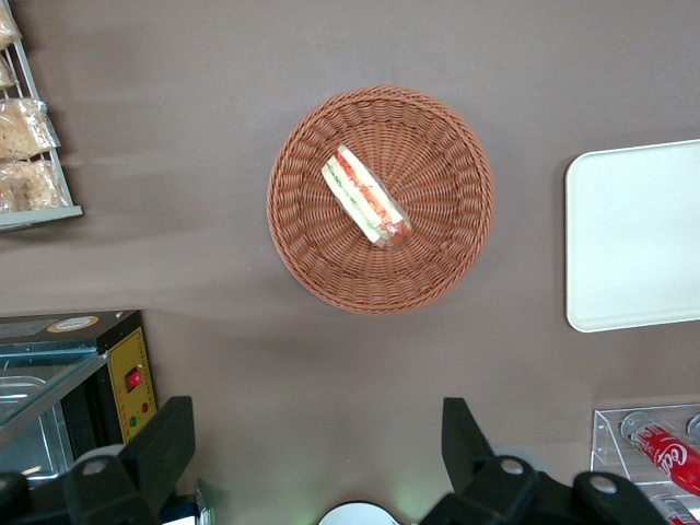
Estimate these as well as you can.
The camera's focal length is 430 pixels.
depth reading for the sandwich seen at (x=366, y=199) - 50 centimetres
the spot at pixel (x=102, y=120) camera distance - 57 centimetres
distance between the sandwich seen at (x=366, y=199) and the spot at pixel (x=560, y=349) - 40 centimetres
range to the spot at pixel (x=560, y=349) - 65 centimetres
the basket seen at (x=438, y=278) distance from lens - 58 centimetres
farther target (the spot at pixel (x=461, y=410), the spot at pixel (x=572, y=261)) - The spot at pixel (x=572, y=261)
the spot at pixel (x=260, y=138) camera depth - 58 centimetres
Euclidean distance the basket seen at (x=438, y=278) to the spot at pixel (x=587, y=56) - 35 centimetres
